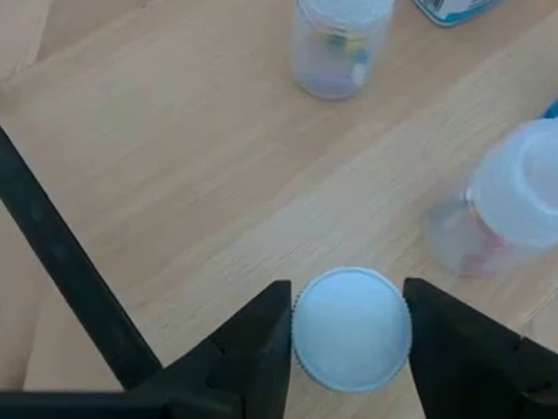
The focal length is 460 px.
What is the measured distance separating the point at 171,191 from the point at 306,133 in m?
0.055

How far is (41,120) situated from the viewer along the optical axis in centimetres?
17.6

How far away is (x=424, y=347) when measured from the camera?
0.087m

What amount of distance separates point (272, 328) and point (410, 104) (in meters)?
0.133

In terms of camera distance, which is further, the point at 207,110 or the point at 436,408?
the point at 207,110

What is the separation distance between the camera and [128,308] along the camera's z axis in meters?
0.154

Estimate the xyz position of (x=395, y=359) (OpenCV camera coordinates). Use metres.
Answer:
(0.022, 0.028, 0.085)

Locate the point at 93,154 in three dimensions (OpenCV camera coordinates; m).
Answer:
(-0.068, -0.020, 0.173)

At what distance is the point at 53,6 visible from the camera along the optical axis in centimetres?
36.3

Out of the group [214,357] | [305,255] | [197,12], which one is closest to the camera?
[214,357]

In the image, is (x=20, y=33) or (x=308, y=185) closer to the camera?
(x=308, y=185)

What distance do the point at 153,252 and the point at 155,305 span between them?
0.060ft

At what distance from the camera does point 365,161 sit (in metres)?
0.174

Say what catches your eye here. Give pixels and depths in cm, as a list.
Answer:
- white-capped bottle (350,331): 8.7 cm

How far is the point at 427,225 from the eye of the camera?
0.166 meters

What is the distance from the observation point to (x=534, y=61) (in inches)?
7.45

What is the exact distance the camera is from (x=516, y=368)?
6.1cm

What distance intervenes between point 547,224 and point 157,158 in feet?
0.426
